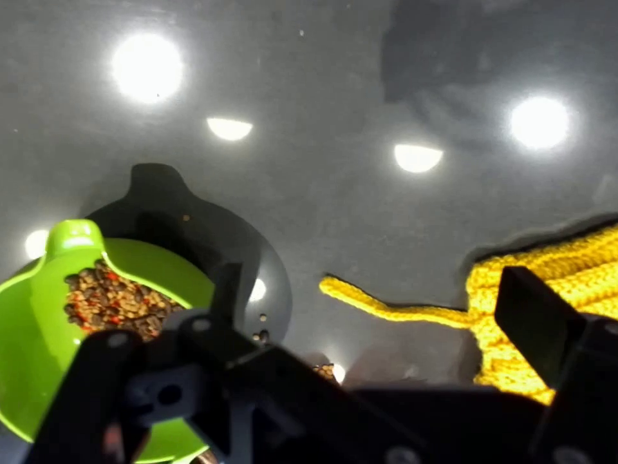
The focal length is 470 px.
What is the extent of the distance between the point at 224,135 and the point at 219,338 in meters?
0.241

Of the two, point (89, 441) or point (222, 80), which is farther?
point (222, 80)

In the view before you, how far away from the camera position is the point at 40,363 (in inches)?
14.38

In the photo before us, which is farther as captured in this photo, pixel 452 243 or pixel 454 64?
pixel 452 243

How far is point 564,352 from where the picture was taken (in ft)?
0.423

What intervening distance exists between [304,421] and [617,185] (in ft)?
1.168

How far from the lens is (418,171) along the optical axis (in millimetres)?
343

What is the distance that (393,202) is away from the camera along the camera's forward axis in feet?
1.159

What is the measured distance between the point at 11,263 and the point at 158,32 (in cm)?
22.5

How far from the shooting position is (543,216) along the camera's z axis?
361 mm

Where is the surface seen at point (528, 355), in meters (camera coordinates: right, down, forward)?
(0.066, 0.037, 0.146)

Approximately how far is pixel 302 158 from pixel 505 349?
218 mm

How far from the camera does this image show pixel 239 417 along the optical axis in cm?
9.6

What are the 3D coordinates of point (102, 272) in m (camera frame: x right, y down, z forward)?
(-0.161, 0.032, 0.361)

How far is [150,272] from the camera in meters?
0.306

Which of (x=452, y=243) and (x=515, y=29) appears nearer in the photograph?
(x=515, y=29)

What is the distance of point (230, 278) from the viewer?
5.61 inches

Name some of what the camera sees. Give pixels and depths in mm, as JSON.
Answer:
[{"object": "mixing bowl", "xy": [11, 341], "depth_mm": 343}, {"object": "cloth", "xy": [601, 277], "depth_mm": 345}]
